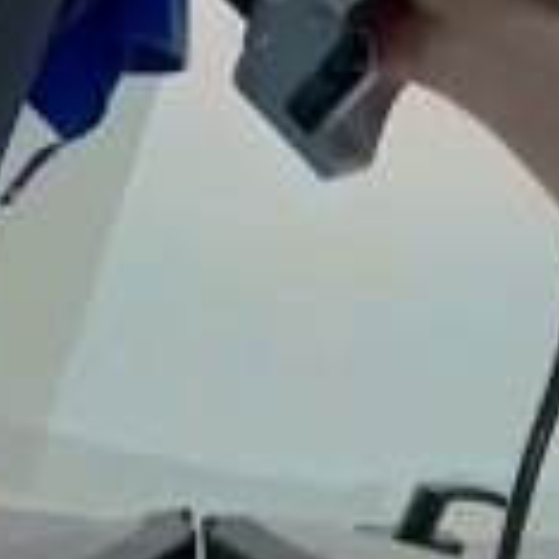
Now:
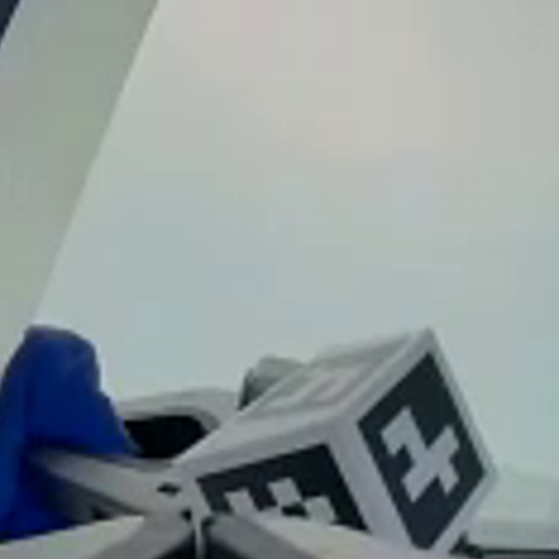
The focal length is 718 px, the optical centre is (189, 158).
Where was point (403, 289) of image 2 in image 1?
[428, 314]
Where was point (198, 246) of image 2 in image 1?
[226, 287]
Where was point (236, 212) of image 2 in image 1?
[262, 251]
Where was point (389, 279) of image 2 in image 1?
[413, 305]
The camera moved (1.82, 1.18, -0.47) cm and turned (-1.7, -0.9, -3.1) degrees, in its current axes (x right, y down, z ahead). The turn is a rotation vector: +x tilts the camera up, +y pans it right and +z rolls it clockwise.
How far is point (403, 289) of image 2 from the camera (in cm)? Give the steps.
In image 1: (428, 314)
Lens distortion: too large to triangulate
Depth ≈ 49.4 cm
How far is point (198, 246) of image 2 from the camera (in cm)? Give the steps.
In image 1: (226, 287)
Lens distortion: small
Corrected for the turn = (226, 287) rotated by (1.7, 0.9, 3.1) degrees = (231, 267)
Disparity in x = 231 - 198 = 33 px
Pixels from centre = 231 - 189 = 42 px
Depth = (focal length * move right - pixels from centre * move ahead) / disparity = (718 * 1.82 - 42 * (-0.47)) / 33 = (1306.76 - (-19.74)) / 33 = 1326.5 / 33 = 40.2 cm
